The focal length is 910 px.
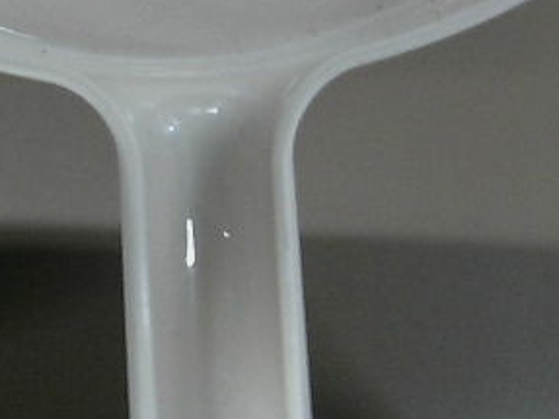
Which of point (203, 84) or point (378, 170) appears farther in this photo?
point (378, 170)

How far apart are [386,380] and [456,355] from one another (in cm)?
2.1

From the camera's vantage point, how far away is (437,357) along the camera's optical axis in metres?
0.269

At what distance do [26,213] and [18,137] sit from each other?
22 millimetres

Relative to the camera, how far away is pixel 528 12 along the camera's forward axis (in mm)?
253

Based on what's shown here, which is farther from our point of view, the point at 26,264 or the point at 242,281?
the point at 26,264

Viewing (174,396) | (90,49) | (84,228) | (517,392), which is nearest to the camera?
(174,396)

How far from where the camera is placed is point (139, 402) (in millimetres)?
150

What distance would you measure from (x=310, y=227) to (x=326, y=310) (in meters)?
0.025

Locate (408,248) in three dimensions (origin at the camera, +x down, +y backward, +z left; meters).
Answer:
(0.011, -0.263, -0.036)

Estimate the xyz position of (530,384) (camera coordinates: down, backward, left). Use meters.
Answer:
(0.051, -0.274, -0.072)

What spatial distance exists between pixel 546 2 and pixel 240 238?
0.135 metres

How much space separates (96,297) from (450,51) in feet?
0.391

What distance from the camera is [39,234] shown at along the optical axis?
0.252 meters

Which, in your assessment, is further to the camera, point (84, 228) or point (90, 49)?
point (84, 228)

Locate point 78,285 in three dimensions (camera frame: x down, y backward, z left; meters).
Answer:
(0.022, -0.256, 0.057)

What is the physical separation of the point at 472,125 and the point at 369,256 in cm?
4.6

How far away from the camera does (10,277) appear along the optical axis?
0.253 metres

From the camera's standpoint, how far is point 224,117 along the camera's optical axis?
16.5 centimetres

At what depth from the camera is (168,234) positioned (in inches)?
6.27

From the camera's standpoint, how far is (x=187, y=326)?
0.157 meters

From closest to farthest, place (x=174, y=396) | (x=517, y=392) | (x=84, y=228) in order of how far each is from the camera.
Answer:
(x=174, y=396) → (x=84, y=228) → (x=517, y=392)

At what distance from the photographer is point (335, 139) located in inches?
10.02
